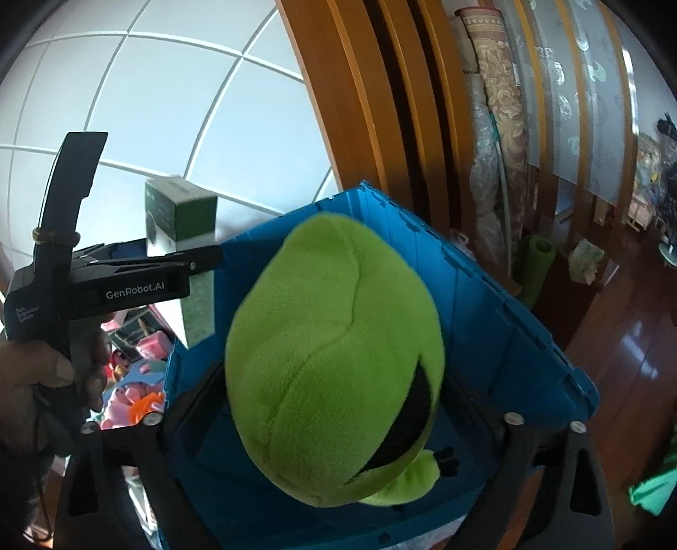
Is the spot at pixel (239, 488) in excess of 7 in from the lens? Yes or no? yes
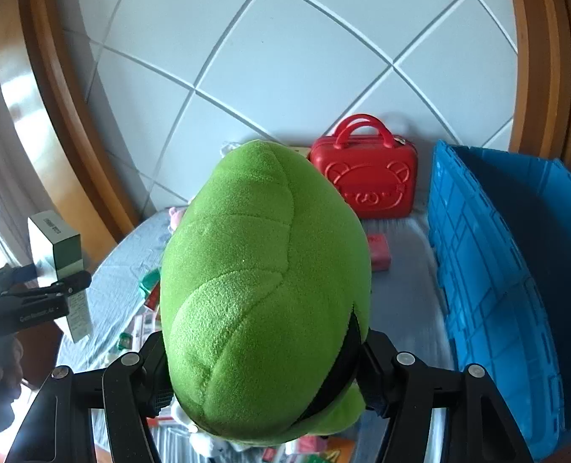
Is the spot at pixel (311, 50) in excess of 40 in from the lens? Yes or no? no
